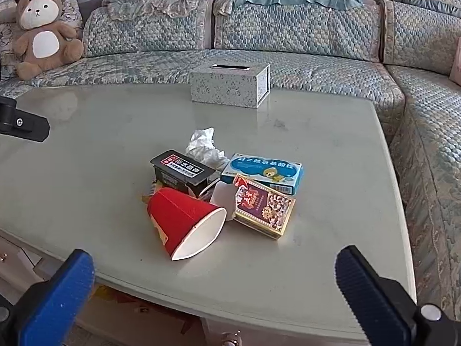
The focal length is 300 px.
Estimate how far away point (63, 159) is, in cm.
58.7
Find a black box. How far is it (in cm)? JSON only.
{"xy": [178, 169], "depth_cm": 43.6}
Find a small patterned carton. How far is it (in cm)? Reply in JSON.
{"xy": [265, 208], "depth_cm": 37.6}
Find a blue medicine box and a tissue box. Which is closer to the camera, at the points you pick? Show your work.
Blue medicine box: at (263, 169), depth: about 42.8 cm
Tissue box: at (230, 84), depth: about 71.3 cm
Comparison: 42.8 < 71.3
Closer to the camera: blue medicine box
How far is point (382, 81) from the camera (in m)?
1.03
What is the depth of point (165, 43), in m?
1.62
